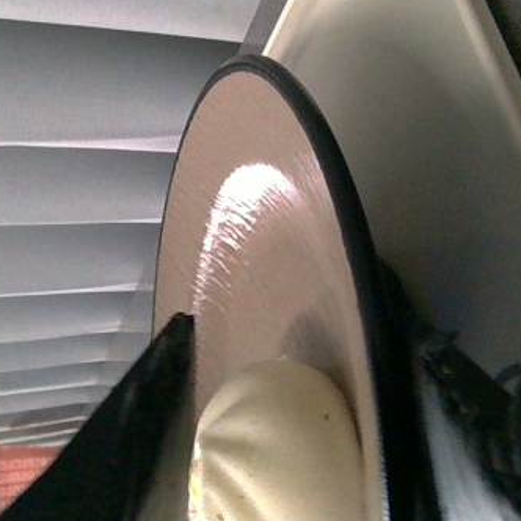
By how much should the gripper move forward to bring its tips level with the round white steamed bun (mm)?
15 millimeters
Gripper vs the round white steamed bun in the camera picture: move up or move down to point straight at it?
Down
